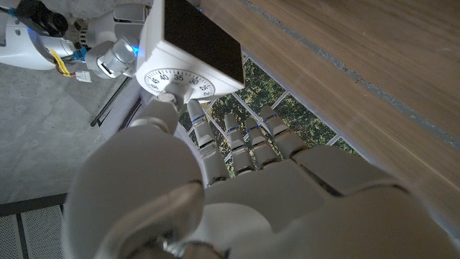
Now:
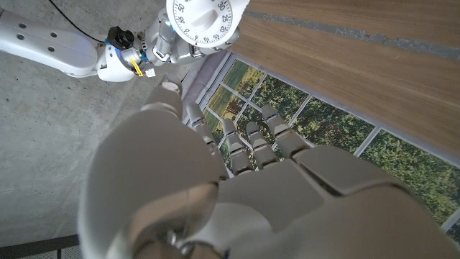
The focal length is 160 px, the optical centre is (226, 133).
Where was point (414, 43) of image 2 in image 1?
[381, 92]
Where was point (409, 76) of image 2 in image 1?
[370, 112]
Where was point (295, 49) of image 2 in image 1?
[277, 48]
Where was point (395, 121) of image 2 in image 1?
[352, 135]
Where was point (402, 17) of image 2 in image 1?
[377, 69]
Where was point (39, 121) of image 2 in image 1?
out of view
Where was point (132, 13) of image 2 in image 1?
out of view
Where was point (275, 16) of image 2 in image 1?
[261, 10]
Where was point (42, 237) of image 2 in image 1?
out of view
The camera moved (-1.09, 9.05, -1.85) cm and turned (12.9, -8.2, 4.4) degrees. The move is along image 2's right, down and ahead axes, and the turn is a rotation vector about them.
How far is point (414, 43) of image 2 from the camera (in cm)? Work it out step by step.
Match in image 1: (381, 92)
Lens distortion: small, but non-square pixels can throw off triangulation
Depth: about 22.1 cm
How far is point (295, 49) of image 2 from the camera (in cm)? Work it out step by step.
Match in image 1: (277, 48)
Lens distortion: small, but non-square pixels can throw off triangulation
Depth: about 41.7 cm
